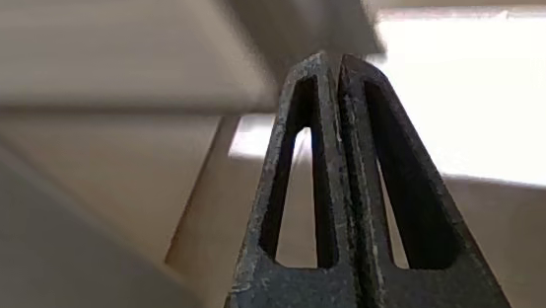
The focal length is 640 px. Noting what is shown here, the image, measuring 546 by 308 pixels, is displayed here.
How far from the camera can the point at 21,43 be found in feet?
1.403

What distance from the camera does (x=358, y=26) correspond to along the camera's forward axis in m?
0.425

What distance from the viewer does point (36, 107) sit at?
1.671 feet

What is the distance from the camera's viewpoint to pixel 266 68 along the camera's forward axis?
39.7 cm

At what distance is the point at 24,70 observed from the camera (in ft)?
1.511
